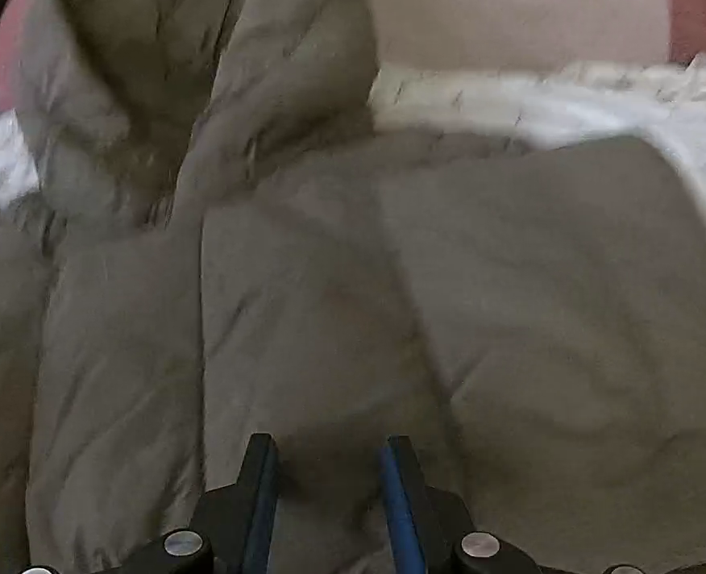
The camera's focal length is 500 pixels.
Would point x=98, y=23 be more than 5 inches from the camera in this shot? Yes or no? Yes
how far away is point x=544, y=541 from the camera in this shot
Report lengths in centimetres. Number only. 11.5
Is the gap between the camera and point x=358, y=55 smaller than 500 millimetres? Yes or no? Yes
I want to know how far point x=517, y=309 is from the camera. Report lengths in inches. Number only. 6.2
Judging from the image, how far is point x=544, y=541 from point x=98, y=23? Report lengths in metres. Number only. 0.422
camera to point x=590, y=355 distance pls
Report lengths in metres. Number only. 0.141
